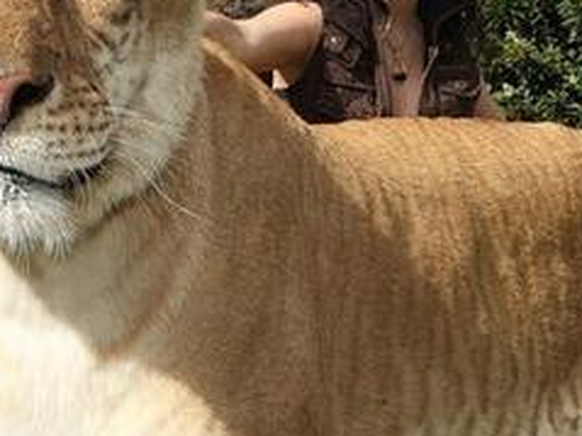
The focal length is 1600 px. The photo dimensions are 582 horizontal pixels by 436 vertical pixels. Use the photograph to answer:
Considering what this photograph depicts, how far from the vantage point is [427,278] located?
3.61 meters

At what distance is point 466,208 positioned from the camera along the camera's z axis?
3.85m

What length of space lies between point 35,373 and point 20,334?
8 cm

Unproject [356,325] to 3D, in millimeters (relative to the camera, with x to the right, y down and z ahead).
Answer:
(137, 223, 3332)

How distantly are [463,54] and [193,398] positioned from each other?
2.25 m

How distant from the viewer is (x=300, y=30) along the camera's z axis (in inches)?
171

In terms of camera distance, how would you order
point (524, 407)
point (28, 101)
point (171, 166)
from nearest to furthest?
point (28, 101), point (171, 166), point (524, 407)

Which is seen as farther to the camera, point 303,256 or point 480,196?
point 480,196

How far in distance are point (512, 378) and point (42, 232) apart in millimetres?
1609

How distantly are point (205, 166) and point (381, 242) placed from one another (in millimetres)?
632

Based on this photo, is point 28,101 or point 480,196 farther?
point 480,196

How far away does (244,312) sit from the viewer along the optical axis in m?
2.96

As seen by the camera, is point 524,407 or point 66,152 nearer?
point 66,152

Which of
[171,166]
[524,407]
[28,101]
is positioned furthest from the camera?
[524,407]

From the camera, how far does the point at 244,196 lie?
10.1 ft

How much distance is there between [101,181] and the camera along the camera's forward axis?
104 inches

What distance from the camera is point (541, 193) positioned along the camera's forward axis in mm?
4058

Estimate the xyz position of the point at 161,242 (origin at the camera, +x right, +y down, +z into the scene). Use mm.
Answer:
(-230, 44, 2876)

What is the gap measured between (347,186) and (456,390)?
1.77ft

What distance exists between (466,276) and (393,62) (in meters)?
1.07

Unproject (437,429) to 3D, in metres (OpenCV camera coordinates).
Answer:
(0.33, 0.47, 3.54)

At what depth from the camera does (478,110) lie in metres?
4.81

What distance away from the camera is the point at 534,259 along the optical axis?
395 centimetres
